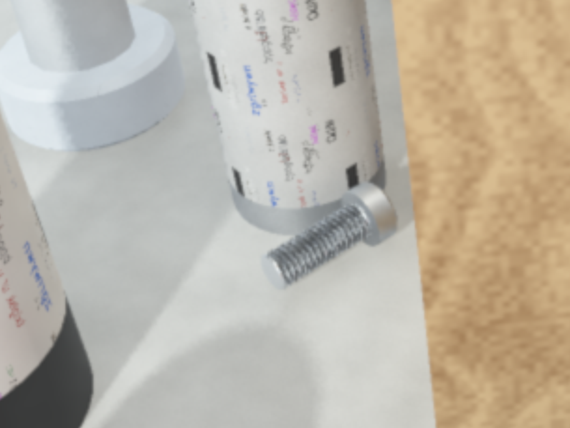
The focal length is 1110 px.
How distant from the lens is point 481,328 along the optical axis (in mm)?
284

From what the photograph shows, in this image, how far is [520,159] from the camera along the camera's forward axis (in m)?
0.250

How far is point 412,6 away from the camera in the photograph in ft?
0.739

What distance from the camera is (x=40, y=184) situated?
52.2 cm

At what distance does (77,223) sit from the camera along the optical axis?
49.6 centimetres

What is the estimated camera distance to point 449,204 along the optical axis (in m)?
0.259
